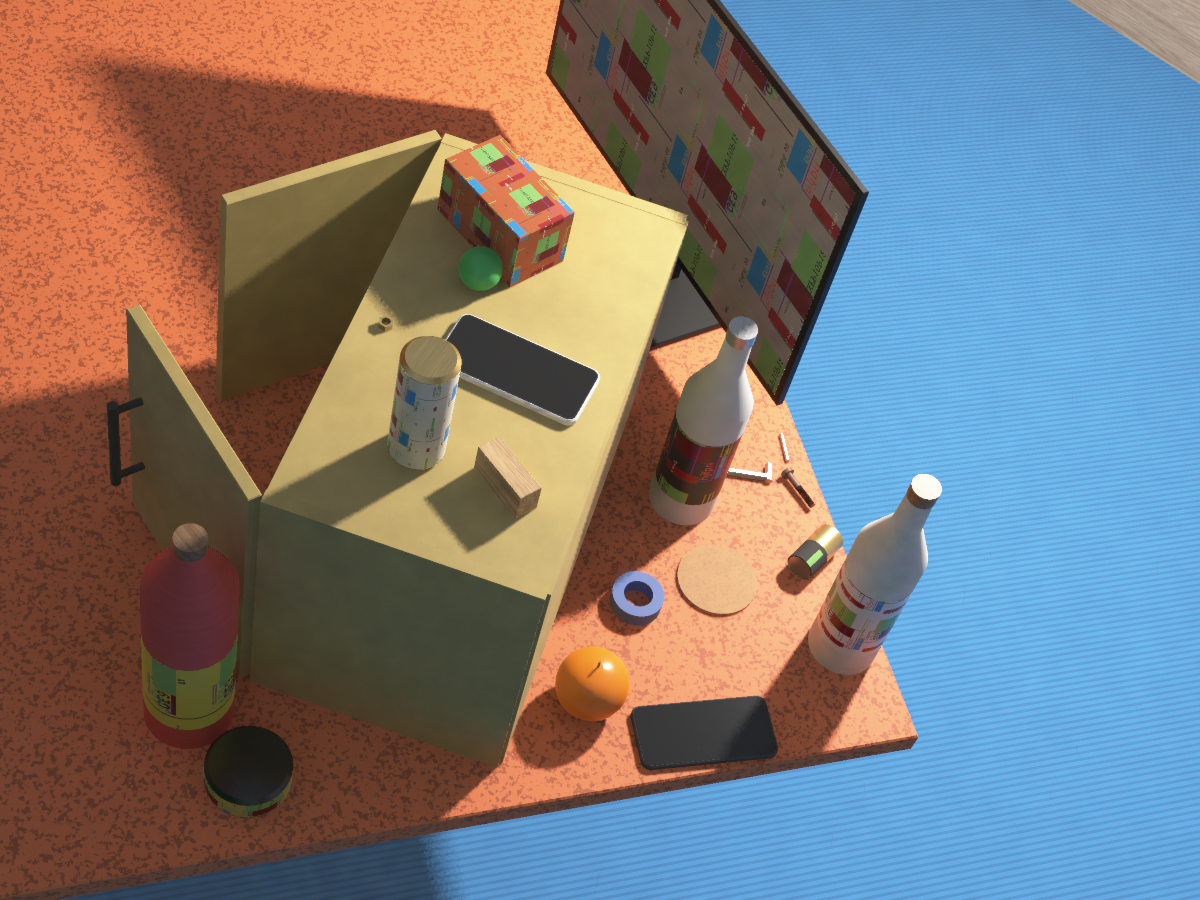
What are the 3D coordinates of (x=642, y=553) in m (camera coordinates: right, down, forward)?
(0.047, 0.114, 2.127)

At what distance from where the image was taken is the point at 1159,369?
3.425 meters

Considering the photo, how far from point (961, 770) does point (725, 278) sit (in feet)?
3.385

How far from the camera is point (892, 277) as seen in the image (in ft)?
11.299

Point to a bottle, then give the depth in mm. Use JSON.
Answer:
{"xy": [705, 431], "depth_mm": 2022}

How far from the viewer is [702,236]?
7.250 feet

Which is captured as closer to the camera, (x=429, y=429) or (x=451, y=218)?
(x=429, y=429)

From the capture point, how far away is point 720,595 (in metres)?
2.108

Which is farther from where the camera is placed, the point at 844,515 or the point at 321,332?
the point at 844,515

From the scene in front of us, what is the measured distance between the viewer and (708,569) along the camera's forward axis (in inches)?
83.67

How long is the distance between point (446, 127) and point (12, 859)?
1088 millimetres

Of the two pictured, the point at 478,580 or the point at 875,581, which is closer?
the point at 478,580

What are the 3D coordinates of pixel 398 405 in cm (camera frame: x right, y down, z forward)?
(-17.5, -3.9, 168.4)

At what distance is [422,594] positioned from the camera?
5.699 feet

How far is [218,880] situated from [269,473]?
73.6 cm

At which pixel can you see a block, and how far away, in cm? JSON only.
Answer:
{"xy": [507, 477], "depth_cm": 171.8}

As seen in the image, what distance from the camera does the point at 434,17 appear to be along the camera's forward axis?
2577mm

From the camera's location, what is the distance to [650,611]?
206.2 cm

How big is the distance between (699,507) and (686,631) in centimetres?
14.4
